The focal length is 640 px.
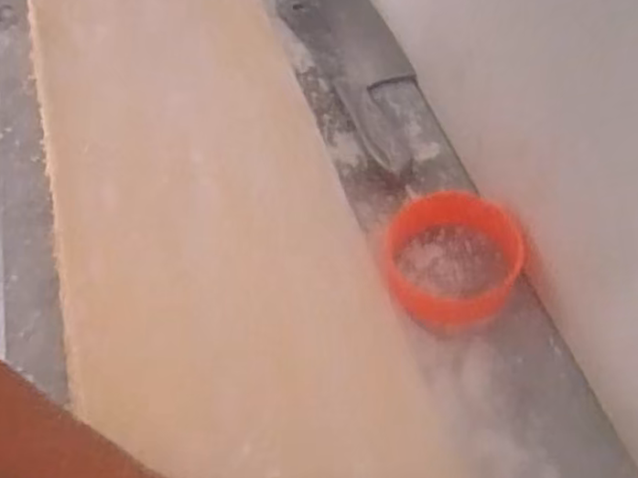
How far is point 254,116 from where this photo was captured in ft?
1.946

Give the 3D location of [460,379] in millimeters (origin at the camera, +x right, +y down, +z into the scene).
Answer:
(99, 99, 452)

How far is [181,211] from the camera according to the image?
54.0 centimetres

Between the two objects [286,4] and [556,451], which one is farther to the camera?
[286,4]

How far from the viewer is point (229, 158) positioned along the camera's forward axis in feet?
1.857

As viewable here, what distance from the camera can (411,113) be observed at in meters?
0.599

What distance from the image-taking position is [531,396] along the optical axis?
1.467 ft

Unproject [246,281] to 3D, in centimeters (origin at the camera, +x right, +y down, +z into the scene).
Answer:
(-5.6, 3.3, 49.8)

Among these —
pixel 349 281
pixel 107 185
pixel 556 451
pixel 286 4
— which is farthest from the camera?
pixel 286 4

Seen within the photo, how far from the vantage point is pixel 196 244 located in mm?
521

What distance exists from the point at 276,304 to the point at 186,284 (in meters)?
0.073

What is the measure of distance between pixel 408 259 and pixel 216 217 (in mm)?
161

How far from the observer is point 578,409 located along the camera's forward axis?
44.3 centimetres

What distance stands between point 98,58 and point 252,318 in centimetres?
32.3

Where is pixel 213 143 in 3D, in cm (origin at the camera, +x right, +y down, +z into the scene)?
(-9.5, -8.6, 57.9)

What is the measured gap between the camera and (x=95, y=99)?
0.600 m

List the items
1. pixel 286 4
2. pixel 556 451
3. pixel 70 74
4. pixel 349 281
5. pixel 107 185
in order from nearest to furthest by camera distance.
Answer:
1. pixel 556 451
2. pixel 349 281
3. pixel 107 185
4. pixel 70 74
5. pixel 286 4

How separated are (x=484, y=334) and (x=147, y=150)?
0.327 m

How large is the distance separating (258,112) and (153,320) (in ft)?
0.728

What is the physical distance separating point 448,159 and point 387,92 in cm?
9.5

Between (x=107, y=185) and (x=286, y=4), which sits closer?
(x=107, y=185)

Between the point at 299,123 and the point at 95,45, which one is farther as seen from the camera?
the point at 95,45

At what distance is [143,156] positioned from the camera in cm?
56.9
